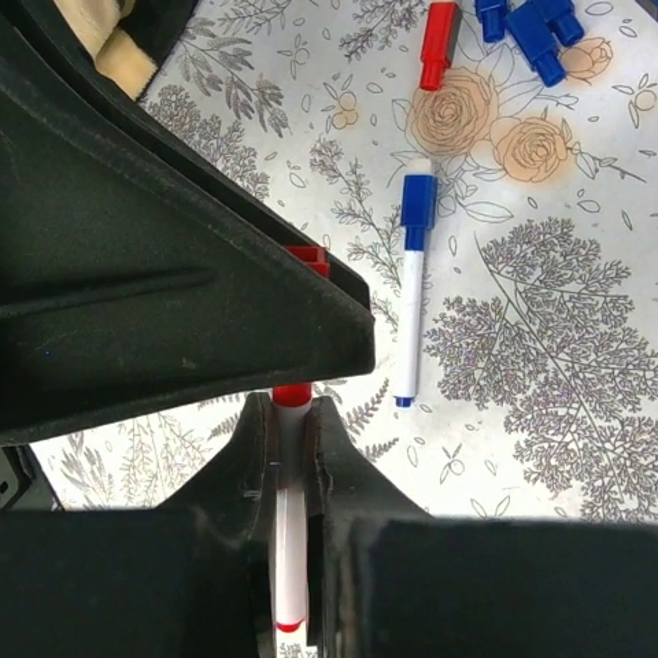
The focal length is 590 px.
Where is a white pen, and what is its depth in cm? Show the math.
Pixel: (420, 184)
Edge pixels: (403, 407), (422, 159)
Size in the image = sqrt((422 - 403)**2 + (407 - 159)**2) = 249 px
Physical size ~ 11.4 cm
Distance from the camera = focal length * physical size / size in the image = 590 * 11.4 / 249 = 27.0 cm
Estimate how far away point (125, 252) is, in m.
0.105
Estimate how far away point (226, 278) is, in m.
0.109
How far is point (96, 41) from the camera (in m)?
0.304
